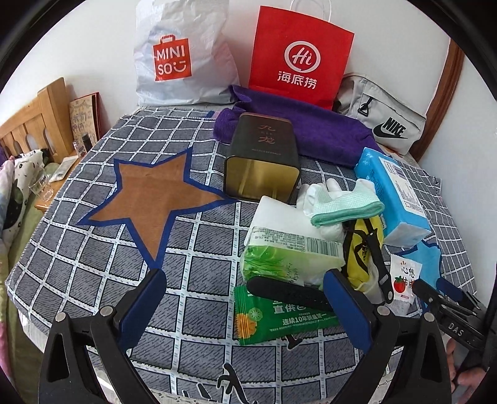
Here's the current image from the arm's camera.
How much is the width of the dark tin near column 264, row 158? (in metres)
0.074 m
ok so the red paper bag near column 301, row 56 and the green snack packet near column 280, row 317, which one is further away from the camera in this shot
The red paper bag
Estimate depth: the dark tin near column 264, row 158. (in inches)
7.2 in
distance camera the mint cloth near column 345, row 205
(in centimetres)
15.2 cm
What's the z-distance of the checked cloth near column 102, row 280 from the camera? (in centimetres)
14.2 cm
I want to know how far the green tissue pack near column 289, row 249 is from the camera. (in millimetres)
129 mm
